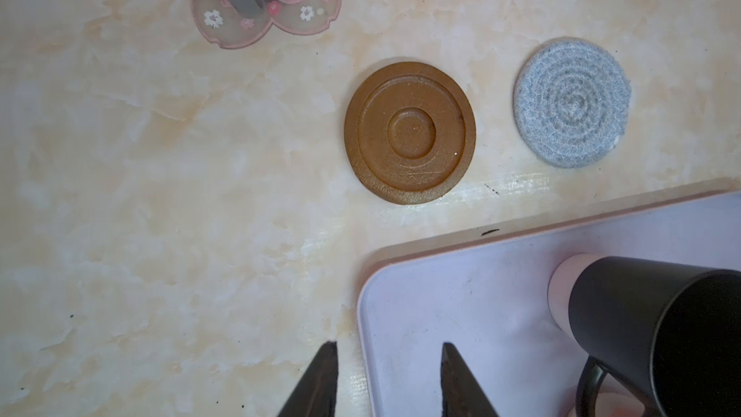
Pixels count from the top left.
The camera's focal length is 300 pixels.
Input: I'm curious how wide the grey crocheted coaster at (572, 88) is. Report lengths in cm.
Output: about 10.9 cm
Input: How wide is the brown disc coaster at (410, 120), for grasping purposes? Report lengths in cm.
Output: about 10.7 cm
